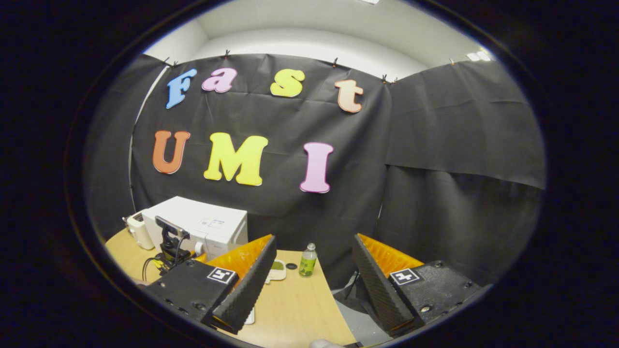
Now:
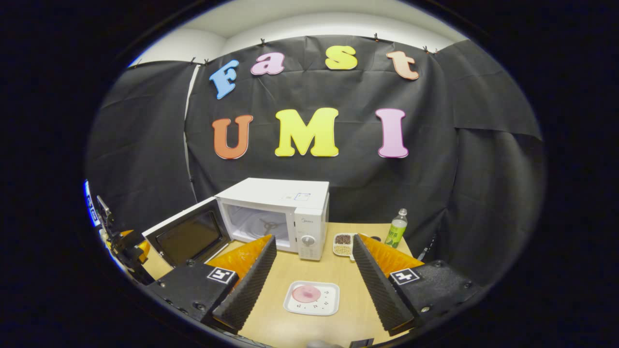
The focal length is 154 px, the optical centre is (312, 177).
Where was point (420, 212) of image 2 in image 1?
[341, 243]
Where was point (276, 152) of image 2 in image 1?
[205, 175]
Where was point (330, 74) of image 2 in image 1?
[271, 100]
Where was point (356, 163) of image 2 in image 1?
[277, 194]
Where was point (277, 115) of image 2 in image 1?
[211, 137]
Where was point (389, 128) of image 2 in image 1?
[314, 163]
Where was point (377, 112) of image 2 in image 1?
[305, 145]
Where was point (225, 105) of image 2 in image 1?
[170, 117]
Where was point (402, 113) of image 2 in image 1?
[330, 148]
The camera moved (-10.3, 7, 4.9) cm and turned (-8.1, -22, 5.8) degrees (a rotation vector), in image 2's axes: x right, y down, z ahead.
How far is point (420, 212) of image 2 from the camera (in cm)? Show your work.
Match in image 1: (341, 243)
Lens distortion: too large to triangulate
Estimated depth ≈ 77.2 cm
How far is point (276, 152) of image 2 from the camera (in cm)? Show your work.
Match in image 1: (205, 175)
Lens distortion: too large to triangulate
Estimated depth ≈ 80.9 cm
